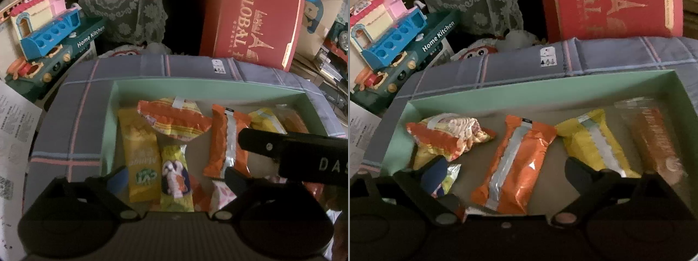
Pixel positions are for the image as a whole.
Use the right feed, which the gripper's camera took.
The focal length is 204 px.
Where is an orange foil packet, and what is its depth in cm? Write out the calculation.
Position in the image: (513, 161)
Endpoints: (494, 157), (538, 175)
Size in the image = sqrt((538 - 494)^2 + (175 - 157)^2) = 48 px
Physical size ≈ 5.3 cm
Depth = focal length * physical size / size in the image = 204 * 5.3 / 48 = 22.5 cm
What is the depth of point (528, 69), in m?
0.338
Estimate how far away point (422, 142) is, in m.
0.229
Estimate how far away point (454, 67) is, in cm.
41.1
